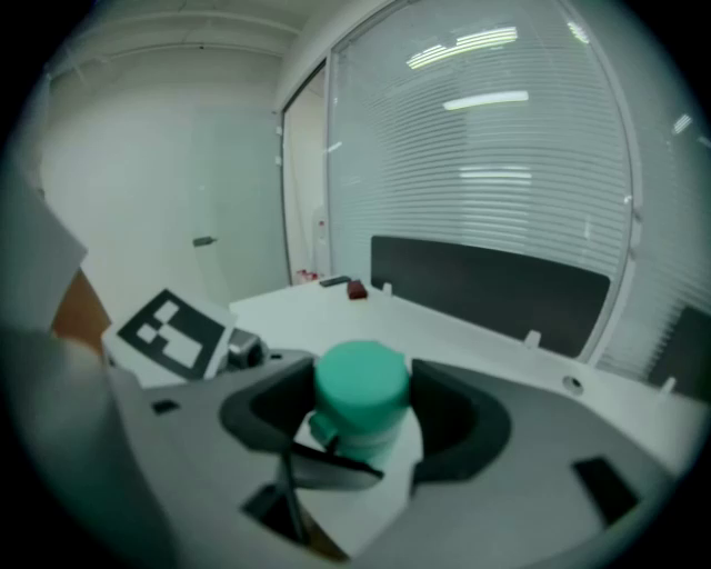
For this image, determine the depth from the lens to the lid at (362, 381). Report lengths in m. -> 0.08 meters
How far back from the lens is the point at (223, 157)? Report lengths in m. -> 1.10 meters
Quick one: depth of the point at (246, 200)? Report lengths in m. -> 1.36 meters
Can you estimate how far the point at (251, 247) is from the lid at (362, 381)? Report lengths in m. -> 1.83 meters
